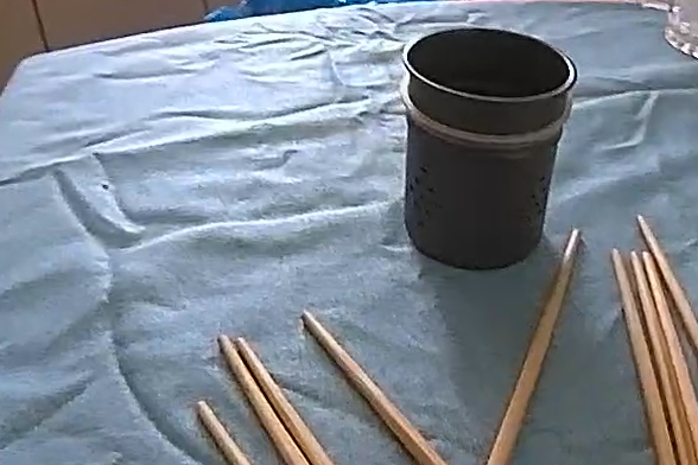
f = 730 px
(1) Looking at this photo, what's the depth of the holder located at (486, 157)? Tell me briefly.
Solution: Around 31.9cm.
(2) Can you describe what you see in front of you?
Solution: A dark cylindrical container stands on a wrinkled light blue cloth, with several wooden chopstick-like sticks lying in front of it.
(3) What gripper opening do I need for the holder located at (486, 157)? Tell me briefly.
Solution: Best guess: 7.2cm.
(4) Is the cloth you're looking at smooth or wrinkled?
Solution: The cloth is wrinkled.
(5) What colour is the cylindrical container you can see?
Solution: It is dark grey, close to black.
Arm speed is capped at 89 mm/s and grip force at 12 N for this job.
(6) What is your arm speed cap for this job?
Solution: 89 mm/s
